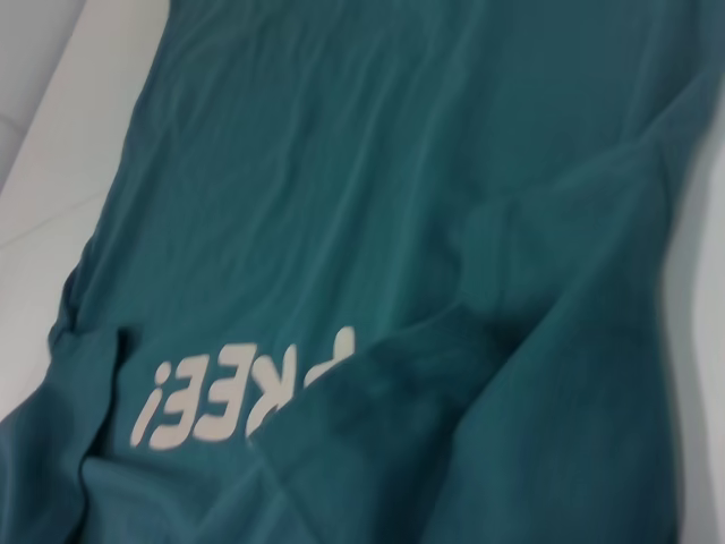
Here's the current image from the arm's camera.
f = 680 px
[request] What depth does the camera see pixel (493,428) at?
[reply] 23.4 centimetres.
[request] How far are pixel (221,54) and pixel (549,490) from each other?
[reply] 48.3 centimetres.
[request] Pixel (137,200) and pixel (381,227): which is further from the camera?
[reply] Pixel (137,200).
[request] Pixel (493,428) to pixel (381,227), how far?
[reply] 13.7 centimetres.
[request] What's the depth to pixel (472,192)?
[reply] 30.6 centimetres.
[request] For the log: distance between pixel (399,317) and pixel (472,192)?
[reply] 6.5 centimetres.
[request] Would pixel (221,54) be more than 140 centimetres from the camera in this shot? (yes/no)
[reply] No.
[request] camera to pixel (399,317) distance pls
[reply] 29.8 centimetres.
